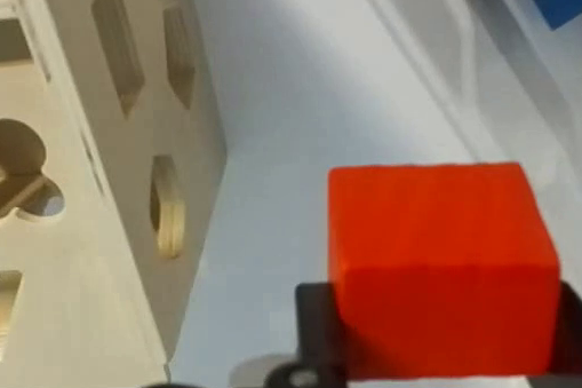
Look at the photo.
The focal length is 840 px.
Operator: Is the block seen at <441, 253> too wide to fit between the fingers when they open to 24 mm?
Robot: Yes
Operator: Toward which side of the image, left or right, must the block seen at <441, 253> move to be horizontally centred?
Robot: left
